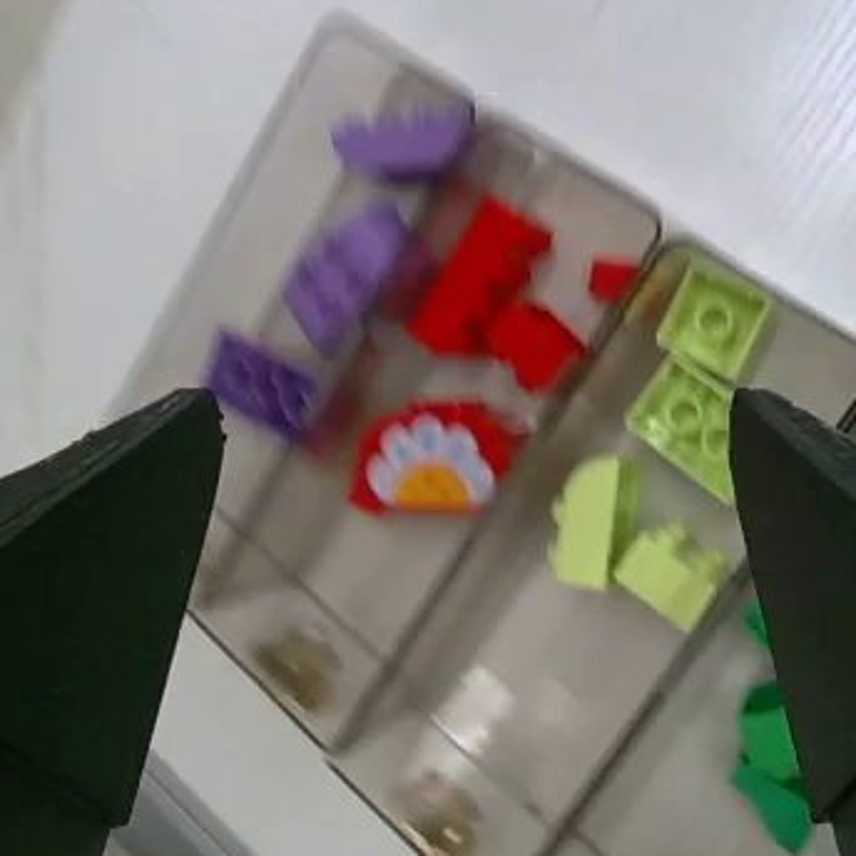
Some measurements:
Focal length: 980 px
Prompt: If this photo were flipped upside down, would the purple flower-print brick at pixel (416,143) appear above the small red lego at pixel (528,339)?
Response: No.

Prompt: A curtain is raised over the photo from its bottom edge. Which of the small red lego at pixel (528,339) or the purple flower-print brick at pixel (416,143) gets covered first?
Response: The small red lego.

